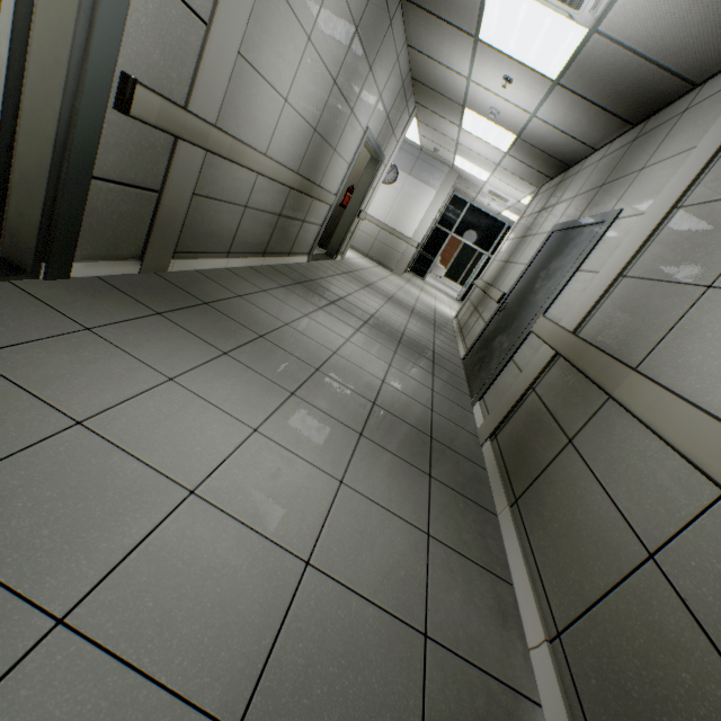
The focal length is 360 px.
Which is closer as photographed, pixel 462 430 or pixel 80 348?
pixel 80 348

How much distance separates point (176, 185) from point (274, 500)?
2.27 metres

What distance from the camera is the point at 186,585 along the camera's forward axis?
1.07 m

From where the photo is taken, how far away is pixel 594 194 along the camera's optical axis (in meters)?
4.01

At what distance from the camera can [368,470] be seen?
1987 millimetres

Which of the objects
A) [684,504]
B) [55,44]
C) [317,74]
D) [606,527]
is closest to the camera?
[684,504]

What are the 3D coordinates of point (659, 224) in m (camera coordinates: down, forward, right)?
(-0.89, 2.36, 1.96)

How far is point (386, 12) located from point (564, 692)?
5.72 meters

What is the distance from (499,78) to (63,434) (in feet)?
18.6

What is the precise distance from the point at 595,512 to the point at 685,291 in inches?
47.4

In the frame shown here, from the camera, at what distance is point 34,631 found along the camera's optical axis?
0.83 metres

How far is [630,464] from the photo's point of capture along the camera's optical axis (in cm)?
155

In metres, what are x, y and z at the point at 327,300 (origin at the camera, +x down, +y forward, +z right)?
(-0.77, 4.62, -0.43)

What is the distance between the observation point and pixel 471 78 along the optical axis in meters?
4.86

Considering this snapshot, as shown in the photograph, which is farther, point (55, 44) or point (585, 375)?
point (585, 375)

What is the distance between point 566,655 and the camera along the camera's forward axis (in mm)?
1342

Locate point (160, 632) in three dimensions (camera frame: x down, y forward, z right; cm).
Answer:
(71, 95, -52)

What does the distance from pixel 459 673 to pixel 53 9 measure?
3.08m

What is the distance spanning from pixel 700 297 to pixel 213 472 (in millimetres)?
2334

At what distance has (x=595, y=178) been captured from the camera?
430cm

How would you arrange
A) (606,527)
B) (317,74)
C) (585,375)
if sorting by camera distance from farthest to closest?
(317,74), (585,375), (606,527)

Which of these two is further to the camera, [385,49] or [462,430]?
[385,49]

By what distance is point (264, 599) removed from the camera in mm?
1141
